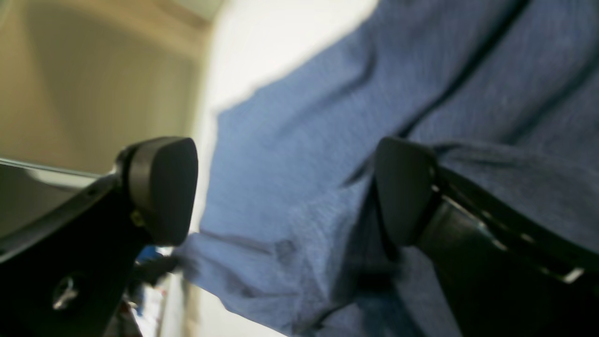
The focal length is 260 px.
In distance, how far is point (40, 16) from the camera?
0.503m

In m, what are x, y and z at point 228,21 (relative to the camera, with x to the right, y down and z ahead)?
(-0.176, -0.361, 0.627)

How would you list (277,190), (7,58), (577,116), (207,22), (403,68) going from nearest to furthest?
(577,116), (403,68), (277,190), (7,58), (207,22)

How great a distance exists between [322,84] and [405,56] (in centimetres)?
9.1

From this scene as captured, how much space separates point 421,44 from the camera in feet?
0.648

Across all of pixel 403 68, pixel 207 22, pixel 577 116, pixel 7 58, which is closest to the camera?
pixel 577 116

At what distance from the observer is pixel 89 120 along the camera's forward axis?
54.5 centimetres

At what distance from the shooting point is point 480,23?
0.164 metres

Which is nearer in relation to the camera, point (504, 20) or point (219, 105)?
point (504, 20)

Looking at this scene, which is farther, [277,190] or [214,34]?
[214,34]

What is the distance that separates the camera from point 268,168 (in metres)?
0.324

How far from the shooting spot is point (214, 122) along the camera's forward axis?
511mm

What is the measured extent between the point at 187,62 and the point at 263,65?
1.132 ft

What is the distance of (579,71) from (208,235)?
420 mm

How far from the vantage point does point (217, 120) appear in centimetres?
49.4

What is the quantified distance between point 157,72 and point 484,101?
0.675 meters

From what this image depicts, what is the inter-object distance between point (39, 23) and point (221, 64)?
1.173 ft

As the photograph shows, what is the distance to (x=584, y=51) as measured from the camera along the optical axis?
12.5 cm

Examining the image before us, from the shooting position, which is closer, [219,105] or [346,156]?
[346,156]

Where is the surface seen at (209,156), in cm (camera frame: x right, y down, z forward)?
(-17.4, -2.5, 49.3)

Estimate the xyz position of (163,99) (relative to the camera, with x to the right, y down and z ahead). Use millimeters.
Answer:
(-331, -168, 618)

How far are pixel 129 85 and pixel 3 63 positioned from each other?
207 millimetres

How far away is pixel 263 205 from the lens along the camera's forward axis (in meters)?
0.311
